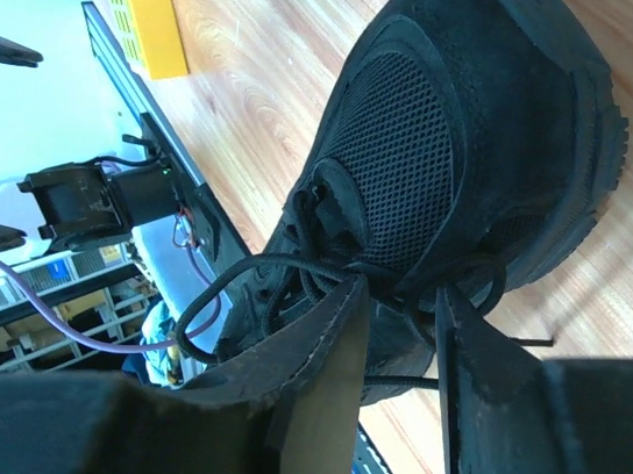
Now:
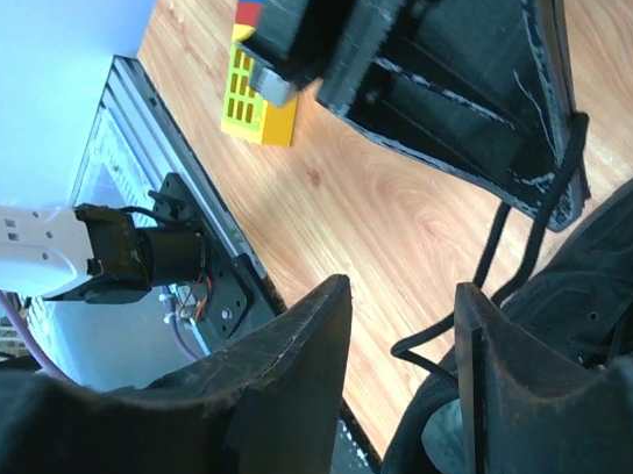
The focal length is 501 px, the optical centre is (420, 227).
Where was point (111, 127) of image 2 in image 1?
[105, 74]
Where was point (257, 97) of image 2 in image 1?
[133, 30]
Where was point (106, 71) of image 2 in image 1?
[83, 20]
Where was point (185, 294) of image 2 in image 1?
[186, 223]
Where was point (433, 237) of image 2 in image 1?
[289, 155]
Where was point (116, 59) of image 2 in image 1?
[85, 6]
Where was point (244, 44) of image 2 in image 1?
moved
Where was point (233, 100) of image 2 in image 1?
[127, 38]
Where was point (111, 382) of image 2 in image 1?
[182, 295]
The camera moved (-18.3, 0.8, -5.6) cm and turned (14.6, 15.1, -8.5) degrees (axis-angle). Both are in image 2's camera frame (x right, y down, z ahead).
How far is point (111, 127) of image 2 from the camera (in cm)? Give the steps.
In image 1: (105, 74)
Lens distortion: small
With the camera's turn undone = (105, 74) rotated by (-14.6, -15.1, 8.5) degrees = (-67, 126)
Shift in x = -67 - 111 = -178 px
Pixels from centre = -67 - 420 = -487 px
Depth = (focal length * move right - pixels from centre * move ahead) / shift = (501 * (-18.3) - (-487) * (-5.6)) / (-178) = (-9168.3 - 2727.2) / (-178) = -11895.5 / (-178) = 66.8 cm
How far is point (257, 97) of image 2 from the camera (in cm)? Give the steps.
In image 1: (133, 30)
Lens distortion: small
With the camera's turn undone = (133, 30) rotated by (-14.6, -15.1, 8.5) degrees = (-12, 89)
Shift in x = -12 - 257 = -269 px
Pixels from centre = -12 - 420 = -432 px
Depth = (focal length * move right - pixels from centre * move ahead) / shift = (501 * (-18.3) - (-432) * (-5.6)) / (-269) = (-9168.3 - 2419.2) / (-269) = -11587.5 / (-269) = 43.1 cm
